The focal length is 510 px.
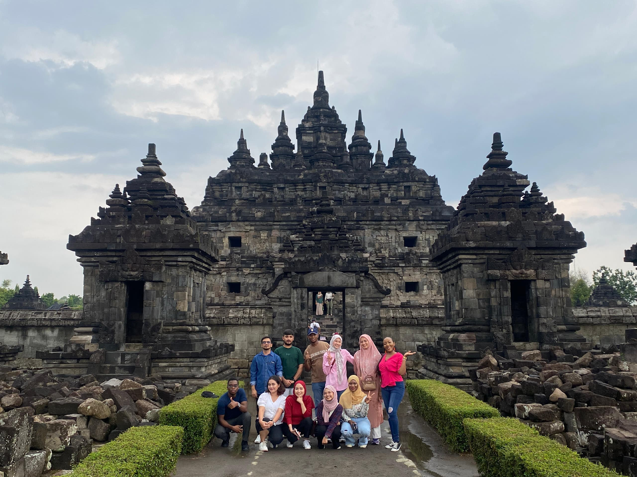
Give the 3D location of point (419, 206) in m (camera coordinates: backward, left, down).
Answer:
(-31.58, -6.18, -1.94)

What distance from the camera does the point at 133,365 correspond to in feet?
40.3

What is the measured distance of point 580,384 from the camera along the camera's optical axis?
321 inches

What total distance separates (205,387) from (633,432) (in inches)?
290

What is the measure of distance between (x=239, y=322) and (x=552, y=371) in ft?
34.7

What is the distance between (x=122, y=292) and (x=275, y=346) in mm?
5453

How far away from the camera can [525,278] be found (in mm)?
13148

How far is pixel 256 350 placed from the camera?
667 inches

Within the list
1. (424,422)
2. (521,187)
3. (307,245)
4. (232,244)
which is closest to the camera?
(424,422)

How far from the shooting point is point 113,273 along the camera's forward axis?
13.1 m

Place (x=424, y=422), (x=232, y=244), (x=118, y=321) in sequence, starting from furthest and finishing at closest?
(x=232, y=244), (x=118, y=321), (x=424, y=422)

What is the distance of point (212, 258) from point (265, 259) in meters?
14.3

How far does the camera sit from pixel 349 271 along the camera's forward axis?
17.3 metres

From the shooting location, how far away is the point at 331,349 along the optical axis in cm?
818

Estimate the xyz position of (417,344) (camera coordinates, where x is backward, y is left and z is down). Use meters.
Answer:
(-17.19, -3.31, 3.56)

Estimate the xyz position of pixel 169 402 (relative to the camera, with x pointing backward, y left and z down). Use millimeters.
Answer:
(-9570, 2776, 3065)

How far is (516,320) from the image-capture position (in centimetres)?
1423

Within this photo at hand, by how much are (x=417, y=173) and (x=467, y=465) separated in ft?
98.5

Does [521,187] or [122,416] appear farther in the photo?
[521,187]

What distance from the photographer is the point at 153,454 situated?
5645 millimetres

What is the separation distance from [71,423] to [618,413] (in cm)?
725

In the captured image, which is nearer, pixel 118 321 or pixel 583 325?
pixel 118 321
